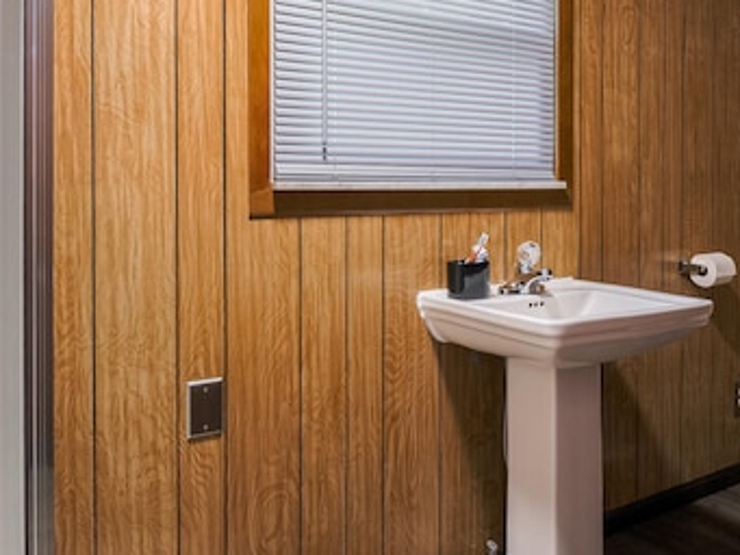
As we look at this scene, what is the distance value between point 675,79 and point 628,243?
0.67 m

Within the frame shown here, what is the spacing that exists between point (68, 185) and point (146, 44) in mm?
362

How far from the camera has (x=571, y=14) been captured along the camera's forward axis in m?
2.14

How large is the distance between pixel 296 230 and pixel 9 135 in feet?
2.34

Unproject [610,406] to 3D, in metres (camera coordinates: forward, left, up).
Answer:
(2.44, -0.86, -0.45)

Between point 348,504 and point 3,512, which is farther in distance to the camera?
point 348,504

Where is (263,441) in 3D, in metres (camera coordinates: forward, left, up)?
(1.79, 0.26, -0.40)

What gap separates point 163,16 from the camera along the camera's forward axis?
1542 millimetres

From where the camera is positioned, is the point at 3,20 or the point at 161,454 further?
the point at 161,454

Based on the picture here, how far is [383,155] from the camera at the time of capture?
1.87 m

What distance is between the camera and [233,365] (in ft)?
5.68

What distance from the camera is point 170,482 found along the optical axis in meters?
1.69

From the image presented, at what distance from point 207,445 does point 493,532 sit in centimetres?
98

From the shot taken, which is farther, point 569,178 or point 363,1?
point 569,178

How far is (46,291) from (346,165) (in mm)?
798

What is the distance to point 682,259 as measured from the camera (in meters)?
2.56

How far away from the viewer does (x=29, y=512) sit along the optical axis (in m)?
1.37

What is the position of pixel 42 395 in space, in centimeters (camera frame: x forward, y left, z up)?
(138, 62, -22)

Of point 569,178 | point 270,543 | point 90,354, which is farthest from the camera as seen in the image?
point 569,178

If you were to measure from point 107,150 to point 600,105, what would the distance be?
5.22 ft

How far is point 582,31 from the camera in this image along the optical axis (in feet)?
7.16

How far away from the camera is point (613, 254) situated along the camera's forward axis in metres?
2.37

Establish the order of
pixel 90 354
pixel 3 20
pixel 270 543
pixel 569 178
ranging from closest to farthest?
pixel 3 20 < pixel 90 354 < pixel 270 543 < pixel 569 178
